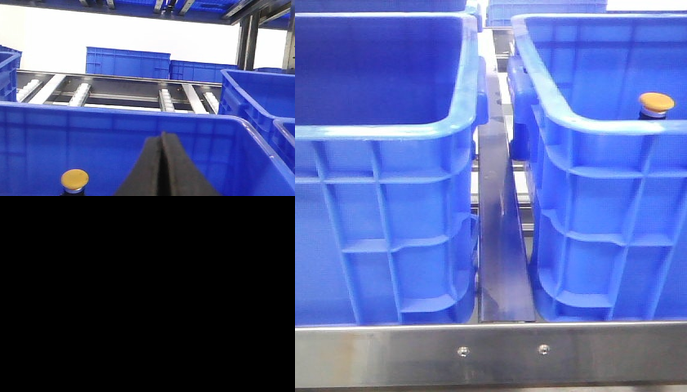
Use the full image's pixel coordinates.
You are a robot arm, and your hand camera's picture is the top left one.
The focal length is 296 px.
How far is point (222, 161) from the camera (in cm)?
47.7
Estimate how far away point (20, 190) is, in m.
0.47
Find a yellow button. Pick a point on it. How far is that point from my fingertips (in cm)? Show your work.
Where the fingertips would meet: at (162, 157), depth ≈ 11.7 cm
Yellow button: at (75, 179), depth ≈ 41.1 cm
Ahead = object depth - fingertip depth = 41.1 - 11.7 = 29.4 cm
Right of the fingertips ≈ -11.9 cm
Down from the fingertips ≈ 11.0 cm
Total distance = √(ahead² + right² + down²) = √(29.4² + (-11.9)² + 11.0²) = 33.6 cm
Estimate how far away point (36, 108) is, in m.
0.44
